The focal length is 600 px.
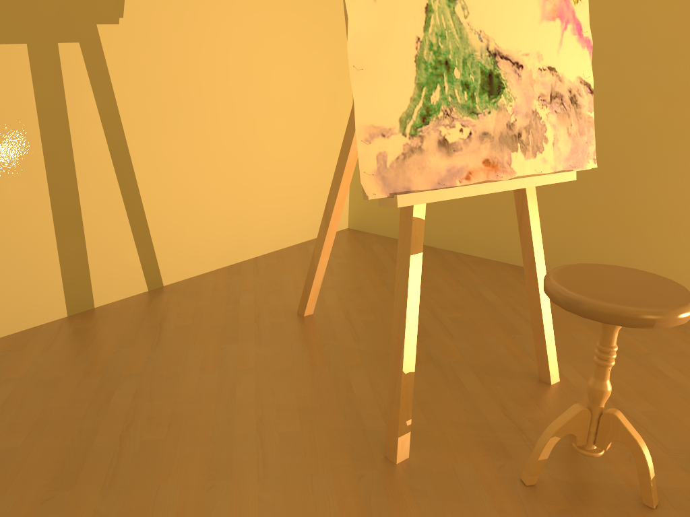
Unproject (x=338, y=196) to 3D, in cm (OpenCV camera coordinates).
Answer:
(-2, -23, 227)

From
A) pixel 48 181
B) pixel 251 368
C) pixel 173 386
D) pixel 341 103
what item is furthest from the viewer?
pixel 341 103

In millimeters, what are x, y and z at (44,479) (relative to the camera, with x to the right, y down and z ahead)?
(-770, 568, 1533)

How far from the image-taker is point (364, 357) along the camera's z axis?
2245 millimetres

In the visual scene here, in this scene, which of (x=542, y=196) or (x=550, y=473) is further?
(x=542, y=196)

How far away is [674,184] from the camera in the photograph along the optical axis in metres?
2.83

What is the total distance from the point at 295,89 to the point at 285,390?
1937 mm

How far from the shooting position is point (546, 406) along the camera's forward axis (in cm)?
195

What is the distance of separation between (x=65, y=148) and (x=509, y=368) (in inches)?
74.9

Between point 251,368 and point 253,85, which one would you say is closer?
point 251,368

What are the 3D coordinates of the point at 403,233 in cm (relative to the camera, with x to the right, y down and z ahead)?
(16, -7, 162)

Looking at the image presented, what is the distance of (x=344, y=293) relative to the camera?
9.40ft

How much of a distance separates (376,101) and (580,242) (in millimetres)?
2099

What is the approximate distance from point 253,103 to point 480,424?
2033 mm

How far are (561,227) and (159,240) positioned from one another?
2.06 metres

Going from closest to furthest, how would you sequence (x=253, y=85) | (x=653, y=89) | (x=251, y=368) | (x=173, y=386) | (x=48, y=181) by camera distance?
(x=173, y=386) → (x=251, y=368) → (x=48, y=181) → (x=653, y=89) → (x=253, y=85)

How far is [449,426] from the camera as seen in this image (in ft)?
5.99

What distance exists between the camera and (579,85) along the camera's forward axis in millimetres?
1963

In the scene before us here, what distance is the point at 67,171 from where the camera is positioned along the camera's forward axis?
7.78ft

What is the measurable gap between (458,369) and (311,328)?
2.10 feet

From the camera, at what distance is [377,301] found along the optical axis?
2782mm

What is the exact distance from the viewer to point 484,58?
65.5 inches

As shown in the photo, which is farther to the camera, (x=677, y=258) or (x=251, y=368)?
(x=677, y=258)
